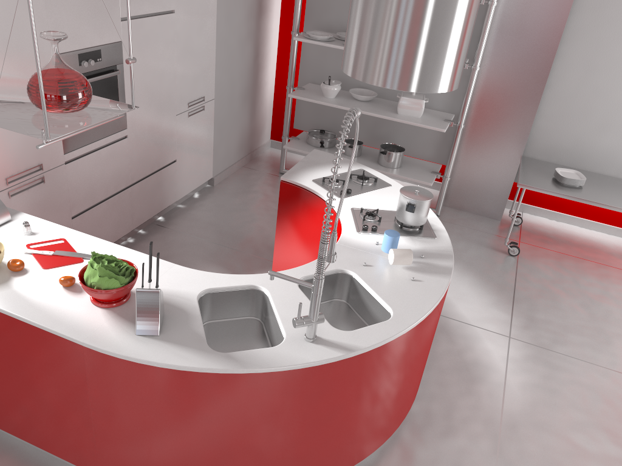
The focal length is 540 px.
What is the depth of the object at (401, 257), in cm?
268.1
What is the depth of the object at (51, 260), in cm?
246.1
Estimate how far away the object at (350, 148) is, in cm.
524.8
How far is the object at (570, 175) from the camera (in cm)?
451.1
